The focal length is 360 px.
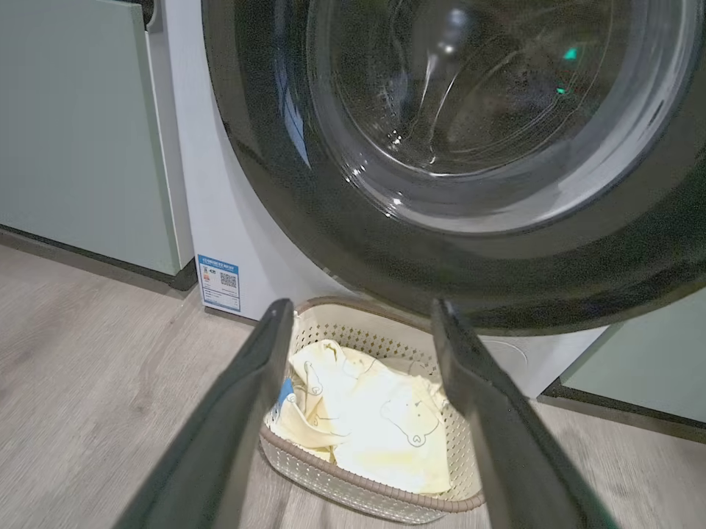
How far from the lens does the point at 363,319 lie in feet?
1.777

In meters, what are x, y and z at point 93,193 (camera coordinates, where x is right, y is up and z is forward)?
(-0.383, 0.105, 0.526)

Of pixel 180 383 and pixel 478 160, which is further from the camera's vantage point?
pixel 180 383

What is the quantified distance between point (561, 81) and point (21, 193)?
0.767 meters

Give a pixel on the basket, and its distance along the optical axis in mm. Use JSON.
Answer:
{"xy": [350, 491], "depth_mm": 387}

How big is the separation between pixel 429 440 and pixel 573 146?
37.8 cm

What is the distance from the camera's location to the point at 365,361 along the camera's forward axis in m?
0.526

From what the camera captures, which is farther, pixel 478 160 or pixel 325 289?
pixel 325 289

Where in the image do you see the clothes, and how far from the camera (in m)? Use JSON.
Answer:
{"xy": [373, 419], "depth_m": 0.457}

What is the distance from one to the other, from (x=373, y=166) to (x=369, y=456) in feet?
1.143

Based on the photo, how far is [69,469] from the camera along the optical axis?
0.458m

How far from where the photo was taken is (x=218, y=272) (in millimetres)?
576

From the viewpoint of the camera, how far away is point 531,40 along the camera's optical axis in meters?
0.319

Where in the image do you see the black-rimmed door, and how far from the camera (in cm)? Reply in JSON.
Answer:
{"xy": [483, 146], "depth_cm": 39.1}

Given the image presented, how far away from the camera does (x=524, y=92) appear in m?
0.348

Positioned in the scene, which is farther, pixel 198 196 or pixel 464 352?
pixel 198 196

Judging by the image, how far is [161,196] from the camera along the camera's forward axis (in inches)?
19.91

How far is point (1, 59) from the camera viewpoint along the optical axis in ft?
1.363

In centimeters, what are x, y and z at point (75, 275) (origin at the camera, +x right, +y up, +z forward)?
(-54.4, -2.3, 70.1)

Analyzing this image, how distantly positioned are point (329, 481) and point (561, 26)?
0.503 meters
